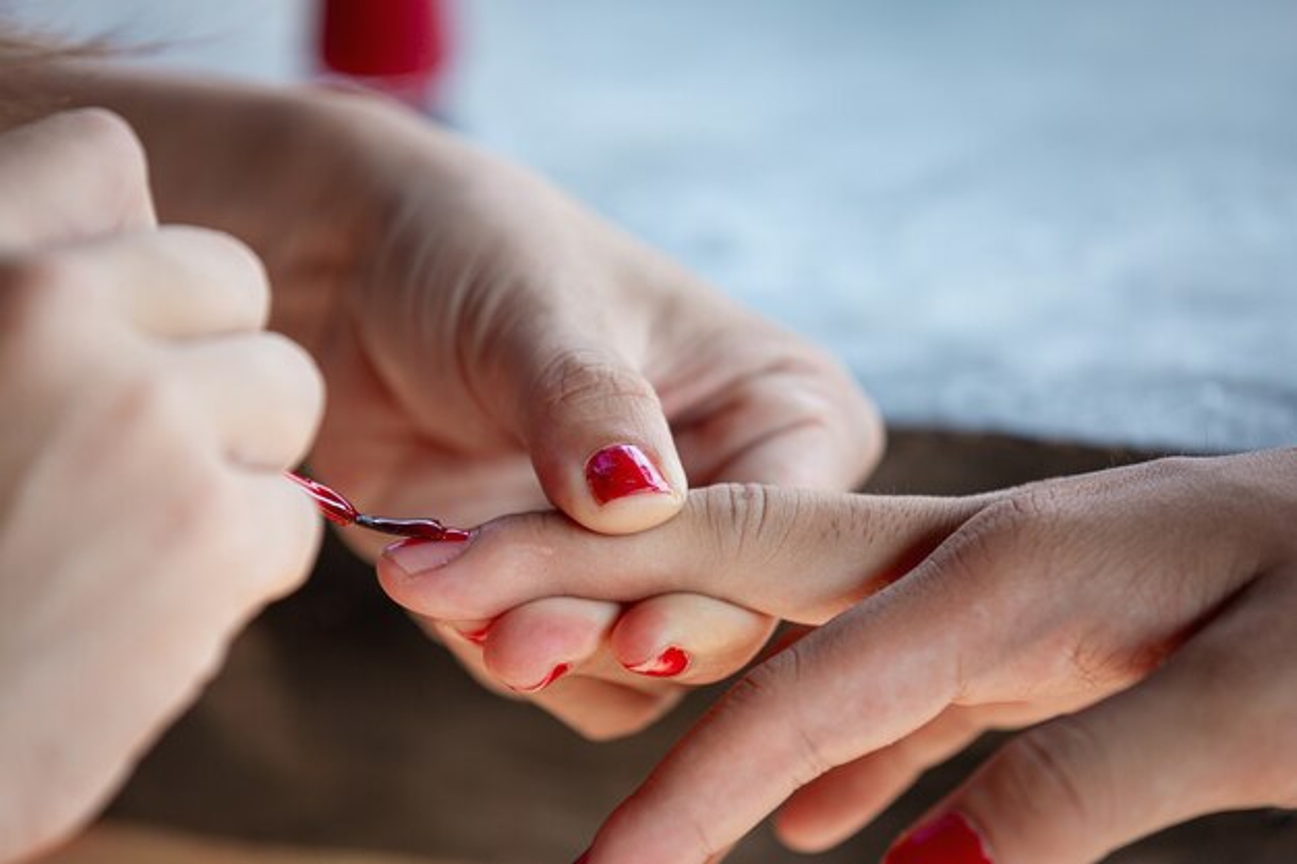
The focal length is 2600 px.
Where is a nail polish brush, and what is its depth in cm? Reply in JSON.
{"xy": [373, 523], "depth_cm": 31.5}
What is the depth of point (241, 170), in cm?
40.7
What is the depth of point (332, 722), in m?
0.45
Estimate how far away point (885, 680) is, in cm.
29.1
